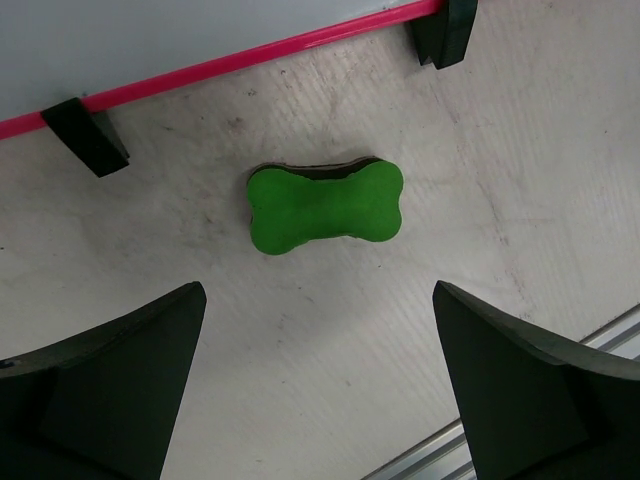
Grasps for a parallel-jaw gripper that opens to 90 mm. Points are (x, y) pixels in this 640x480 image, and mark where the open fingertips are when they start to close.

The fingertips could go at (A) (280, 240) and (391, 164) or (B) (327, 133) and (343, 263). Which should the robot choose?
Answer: B

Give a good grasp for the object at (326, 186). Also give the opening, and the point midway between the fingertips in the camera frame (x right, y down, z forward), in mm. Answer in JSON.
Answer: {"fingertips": [[319, 143], [324, 253]], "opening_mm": 56, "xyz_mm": [0, -22, 192]}

